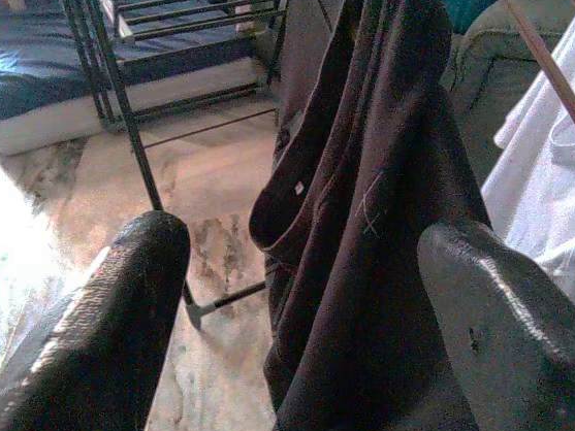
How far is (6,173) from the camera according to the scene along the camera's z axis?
3.888 ft

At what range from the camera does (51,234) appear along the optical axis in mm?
1035

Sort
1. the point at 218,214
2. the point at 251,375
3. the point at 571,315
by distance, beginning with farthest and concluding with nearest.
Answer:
1. the point at 218,214
2. the point at 251,375
3. the point at 571,315

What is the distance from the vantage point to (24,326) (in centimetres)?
86.6

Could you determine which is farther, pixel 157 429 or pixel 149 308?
pixel 157 429

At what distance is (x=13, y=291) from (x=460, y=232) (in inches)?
41.95

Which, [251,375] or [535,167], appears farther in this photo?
[251,375]

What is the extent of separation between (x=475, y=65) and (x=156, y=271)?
3.008ft

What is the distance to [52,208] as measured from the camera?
3.600 feet

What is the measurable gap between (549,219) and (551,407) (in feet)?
1.92

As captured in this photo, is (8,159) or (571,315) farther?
(8,159)

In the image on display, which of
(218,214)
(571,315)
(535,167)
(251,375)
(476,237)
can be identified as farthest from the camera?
(218,214)

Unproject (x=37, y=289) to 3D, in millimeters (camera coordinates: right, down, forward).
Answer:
(-555, 164, 926)

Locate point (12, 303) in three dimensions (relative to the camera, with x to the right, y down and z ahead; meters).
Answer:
(-0.594, 0.191, 0.900)

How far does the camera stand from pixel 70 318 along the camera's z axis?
0.193 feet

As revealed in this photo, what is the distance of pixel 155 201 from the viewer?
74.3 centimetres

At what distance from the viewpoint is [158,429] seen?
2.433 ft

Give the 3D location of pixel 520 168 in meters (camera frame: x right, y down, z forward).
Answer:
(0.345, -0.070, 0.632)

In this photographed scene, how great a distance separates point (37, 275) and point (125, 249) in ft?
3.41

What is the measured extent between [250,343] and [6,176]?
2.843ft

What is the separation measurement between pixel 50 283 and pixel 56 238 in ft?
0.44

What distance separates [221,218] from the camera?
1121 mm

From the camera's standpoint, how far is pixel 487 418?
0.07 m
